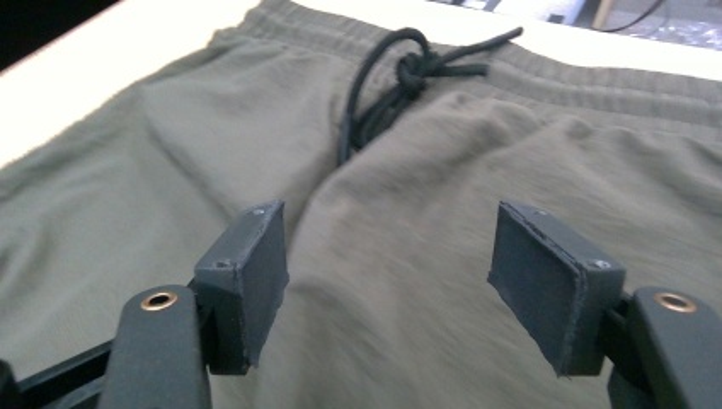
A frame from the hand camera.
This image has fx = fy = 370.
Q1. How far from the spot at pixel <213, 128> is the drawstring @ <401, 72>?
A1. about 13.5 cm

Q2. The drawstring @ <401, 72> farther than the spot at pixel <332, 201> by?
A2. about 4.4 cm

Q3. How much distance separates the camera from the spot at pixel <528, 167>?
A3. about 19.4 cm

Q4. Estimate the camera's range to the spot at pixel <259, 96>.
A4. about 27.2 cm

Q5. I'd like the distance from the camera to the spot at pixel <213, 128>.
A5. about 26.0 cm

